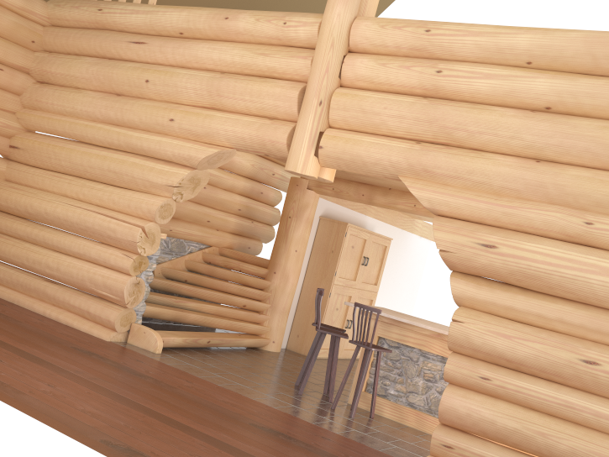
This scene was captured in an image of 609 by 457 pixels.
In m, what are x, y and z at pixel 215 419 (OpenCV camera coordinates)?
(-0.85, 1.82, 7.04)

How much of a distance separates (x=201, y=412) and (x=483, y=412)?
8.85ft

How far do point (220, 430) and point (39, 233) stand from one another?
521cm

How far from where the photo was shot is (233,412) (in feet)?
24.5

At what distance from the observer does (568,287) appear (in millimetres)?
6721

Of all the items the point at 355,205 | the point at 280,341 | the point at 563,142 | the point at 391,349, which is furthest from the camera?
the point at 355,205

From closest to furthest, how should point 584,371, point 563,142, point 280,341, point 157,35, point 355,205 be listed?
point 584,371 → point 563,142 → point 157,35 → point 280,341 → point 355,205

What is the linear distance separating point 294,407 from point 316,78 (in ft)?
12.3

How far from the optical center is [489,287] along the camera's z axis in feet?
23.7

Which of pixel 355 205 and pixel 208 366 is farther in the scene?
pixel 355 205

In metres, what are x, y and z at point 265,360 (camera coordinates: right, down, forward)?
(-0.60, 2.00, 11.19)

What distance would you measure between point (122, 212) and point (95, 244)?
1.83ft

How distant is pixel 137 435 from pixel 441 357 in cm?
433

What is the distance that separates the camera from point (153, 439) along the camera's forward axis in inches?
234

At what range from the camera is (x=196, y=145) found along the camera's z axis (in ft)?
30.8

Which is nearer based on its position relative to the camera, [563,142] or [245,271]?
[563,142]

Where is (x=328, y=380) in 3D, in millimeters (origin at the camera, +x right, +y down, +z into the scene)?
(311, 2003, 9776)

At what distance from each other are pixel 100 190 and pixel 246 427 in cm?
459

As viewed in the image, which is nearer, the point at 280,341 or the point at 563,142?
the point at 563,142

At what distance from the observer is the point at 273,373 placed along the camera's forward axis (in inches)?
406

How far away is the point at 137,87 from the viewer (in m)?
10.1

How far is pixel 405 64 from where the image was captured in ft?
26.4

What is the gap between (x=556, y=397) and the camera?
21.7 ft
